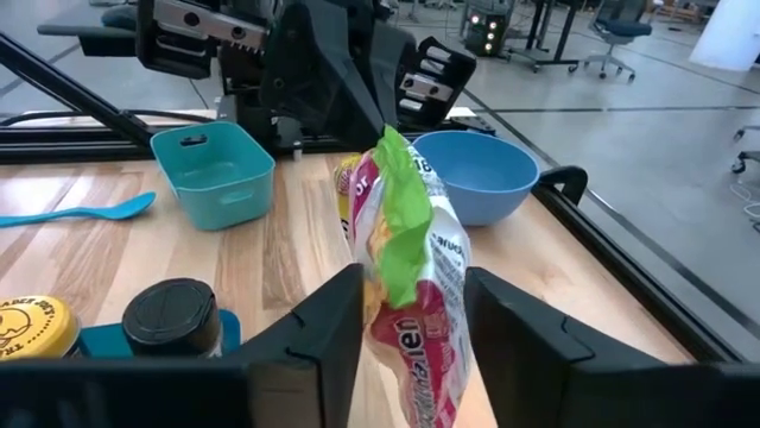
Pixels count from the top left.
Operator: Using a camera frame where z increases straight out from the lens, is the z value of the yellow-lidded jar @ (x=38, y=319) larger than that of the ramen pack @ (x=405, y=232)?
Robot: yes
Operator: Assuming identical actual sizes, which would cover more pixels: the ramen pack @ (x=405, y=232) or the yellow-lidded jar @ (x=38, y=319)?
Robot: the ramen pack
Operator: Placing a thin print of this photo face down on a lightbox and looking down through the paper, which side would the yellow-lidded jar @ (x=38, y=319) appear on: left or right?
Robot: right
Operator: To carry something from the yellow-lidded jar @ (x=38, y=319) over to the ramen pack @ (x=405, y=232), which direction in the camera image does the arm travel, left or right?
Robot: right
